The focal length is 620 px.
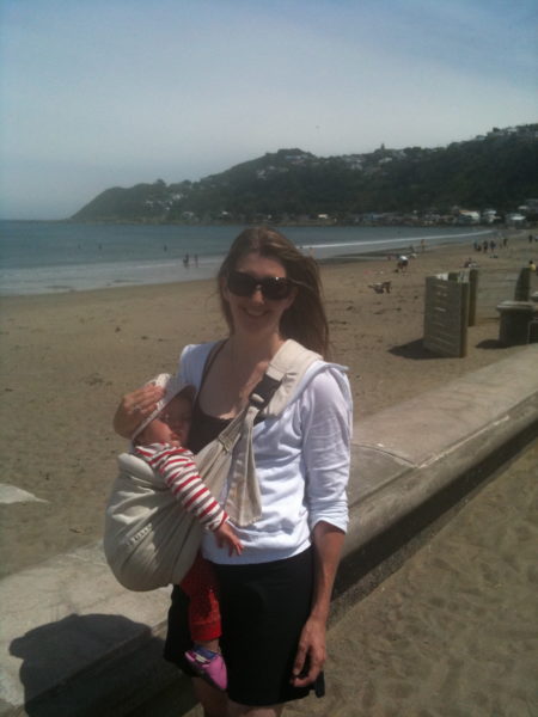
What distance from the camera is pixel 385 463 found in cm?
325

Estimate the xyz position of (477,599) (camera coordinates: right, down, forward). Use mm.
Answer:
(1010, 1166, 2982)

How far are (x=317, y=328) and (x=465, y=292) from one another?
7.82 m

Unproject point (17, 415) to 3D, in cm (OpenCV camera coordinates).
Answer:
(-299, 68, 733)

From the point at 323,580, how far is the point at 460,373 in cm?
695

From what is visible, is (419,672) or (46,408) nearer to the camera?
(419,672)

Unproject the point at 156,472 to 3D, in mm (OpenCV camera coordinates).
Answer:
(-302, 306, 1649)

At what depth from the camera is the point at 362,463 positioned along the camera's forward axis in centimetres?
326

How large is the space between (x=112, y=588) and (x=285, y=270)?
129 centimetres

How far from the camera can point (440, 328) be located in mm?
9461

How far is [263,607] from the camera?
163 centimetres

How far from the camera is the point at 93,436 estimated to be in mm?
6457

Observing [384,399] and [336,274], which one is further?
[336,274]

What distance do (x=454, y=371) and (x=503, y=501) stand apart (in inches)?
186

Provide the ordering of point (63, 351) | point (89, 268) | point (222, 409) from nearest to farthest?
point (222, 409) → point (63, 351) → point (89, 268)

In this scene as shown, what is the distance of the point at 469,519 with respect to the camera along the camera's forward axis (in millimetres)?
3668

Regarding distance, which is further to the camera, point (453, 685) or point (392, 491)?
point (392, 491)

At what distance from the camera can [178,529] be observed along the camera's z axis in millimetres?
1659

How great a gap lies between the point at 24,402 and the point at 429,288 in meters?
6.29

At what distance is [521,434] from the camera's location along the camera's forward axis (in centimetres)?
427

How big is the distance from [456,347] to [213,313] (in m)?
8.41

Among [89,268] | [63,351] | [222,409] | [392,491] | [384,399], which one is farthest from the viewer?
[89,268]

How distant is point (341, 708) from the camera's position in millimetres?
2391
